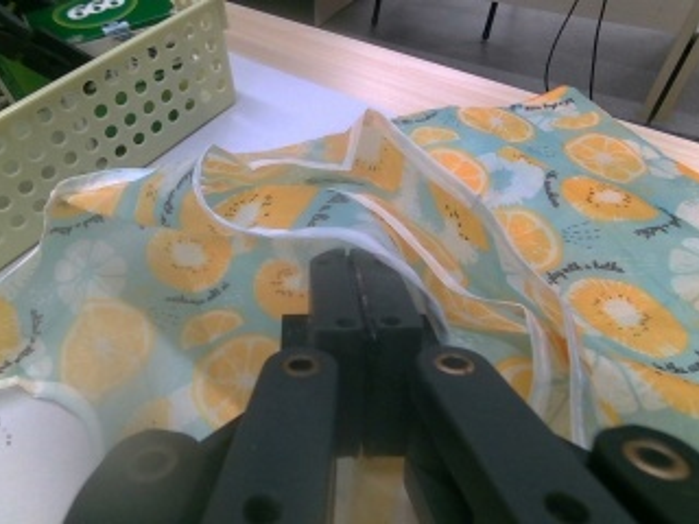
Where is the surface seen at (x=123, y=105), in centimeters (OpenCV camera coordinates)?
(-13.8, -9.6, 27.8)

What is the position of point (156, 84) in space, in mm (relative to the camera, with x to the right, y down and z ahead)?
(-123, -113, 290)

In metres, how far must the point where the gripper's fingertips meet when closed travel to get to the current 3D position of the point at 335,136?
0.209

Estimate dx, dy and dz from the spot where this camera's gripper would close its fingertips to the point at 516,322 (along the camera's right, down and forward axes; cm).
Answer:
(6.8, 1.7, 8.2)

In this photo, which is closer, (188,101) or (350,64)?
(188,101)

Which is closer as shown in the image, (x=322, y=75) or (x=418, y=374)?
(x=418, y=374)

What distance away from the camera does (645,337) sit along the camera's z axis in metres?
0.214

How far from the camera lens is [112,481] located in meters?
0.050

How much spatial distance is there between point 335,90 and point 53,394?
0.910ft

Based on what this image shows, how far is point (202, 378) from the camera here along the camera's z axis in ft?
0.693

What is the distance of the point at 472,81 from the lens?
0.392 m

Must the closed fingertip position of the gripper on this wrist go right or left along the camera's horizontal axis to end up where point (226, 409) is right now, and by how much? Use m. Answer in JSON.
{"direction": "left", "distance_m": 0.052}

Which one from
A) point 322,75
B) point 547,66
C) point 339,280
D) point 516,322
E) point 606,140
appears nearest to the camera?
point 339,280

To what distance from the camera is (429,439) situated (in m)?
0.072

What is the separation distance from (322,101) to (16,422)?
0.279m

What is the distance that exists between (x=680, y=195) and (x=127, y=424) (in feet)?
1.008

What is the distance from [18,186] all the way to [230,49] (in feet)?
0.873

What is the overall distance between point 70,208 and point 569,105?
33.2cm

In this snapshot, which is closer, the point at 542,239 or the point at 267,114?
the point at 542,239

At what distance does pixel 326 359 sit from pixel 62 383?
193 millimetres

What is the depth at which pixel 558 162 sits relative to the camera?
11.58 inches

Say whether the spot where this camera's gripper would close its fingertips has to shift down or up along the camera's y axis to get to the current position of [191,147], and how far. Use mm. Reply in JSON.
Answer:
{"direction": "up", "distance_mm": 88}

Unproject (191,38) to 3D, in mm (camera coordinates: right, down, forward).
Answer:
(-102, -144, 296)

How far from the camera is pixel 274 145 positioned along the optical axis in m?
0.324

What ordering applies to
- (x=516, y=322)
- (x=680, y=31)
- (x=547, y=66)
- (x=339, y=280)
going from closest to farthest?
1. (x=339, y=280)
2. (x=516, y=322)
3. (x=680, y=31)
4. (x=547, y=66)

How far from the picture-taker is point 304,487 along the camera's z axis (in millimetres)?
48

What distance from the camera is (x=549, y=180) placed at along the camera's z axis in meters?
0.275
